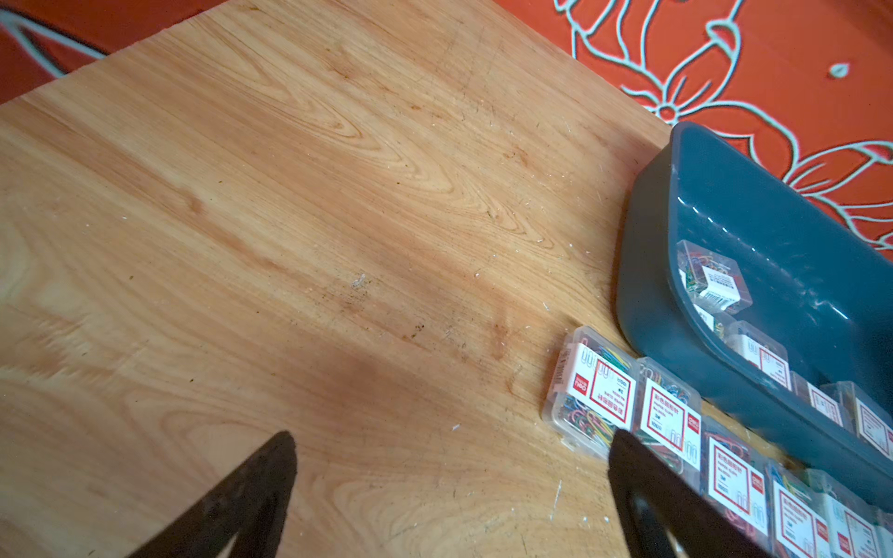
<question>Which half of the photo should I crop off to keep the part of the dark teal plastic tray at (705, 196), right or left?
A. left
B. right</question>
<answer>A</answer>
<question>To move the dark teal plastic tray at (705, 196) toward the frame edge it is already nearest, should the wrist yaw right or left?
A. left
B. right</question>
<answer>A</answer>
